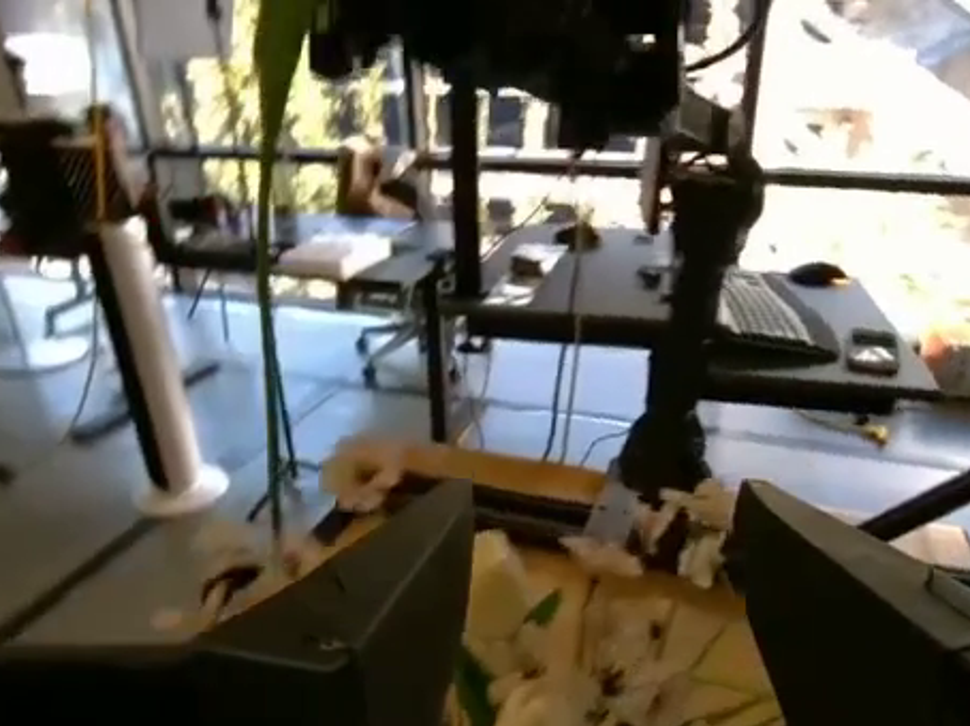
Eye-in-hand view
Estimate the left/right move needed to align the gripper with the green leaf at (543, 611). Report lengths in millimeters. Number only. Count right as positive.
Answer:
-12
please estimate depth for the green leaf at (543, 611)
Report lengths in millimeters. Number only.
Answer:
260
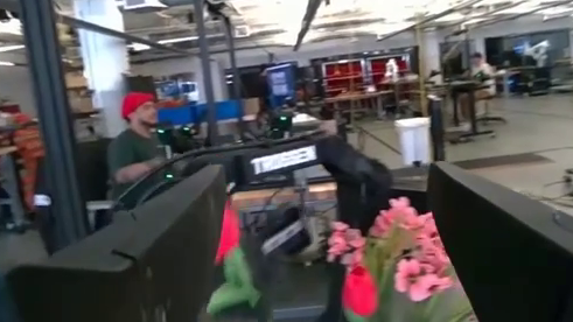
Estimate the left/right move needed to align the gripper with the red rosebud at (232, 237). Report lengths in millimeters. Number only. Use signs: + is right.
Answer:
-63
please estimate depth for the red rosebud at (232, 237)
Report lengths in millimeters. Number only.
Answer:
380
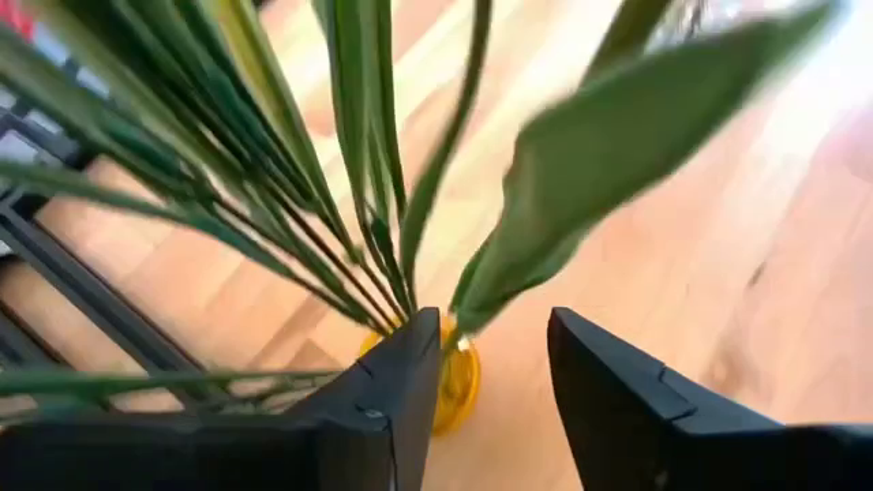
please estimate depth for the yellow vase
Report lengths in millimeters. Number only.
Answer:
291
